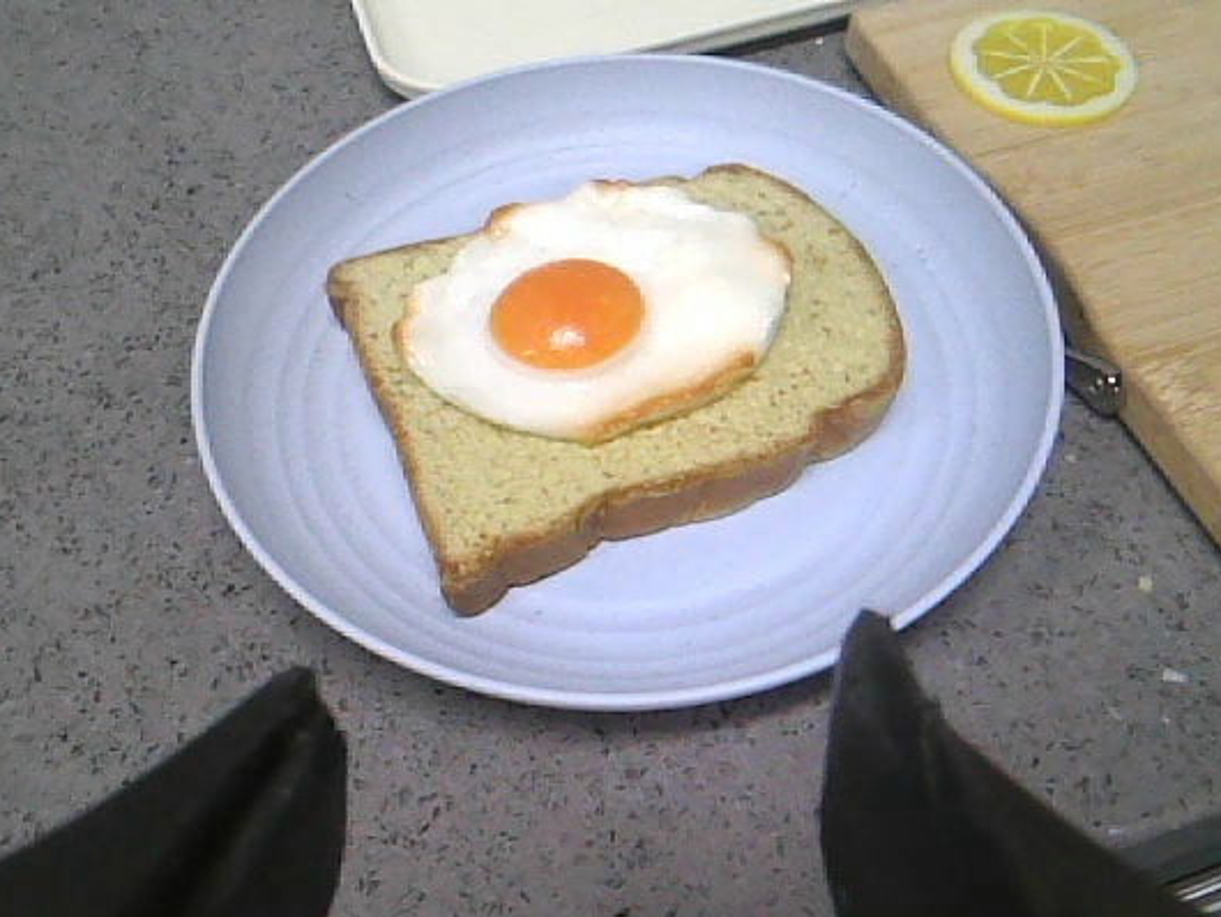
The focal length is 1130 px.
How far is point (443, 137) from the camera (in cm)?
35.7
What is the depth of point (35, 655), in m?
0.283
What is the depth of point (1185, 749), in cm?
25.7
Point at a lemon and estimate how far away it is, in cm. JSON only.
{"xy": [1042, 67], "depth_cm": 36.8}
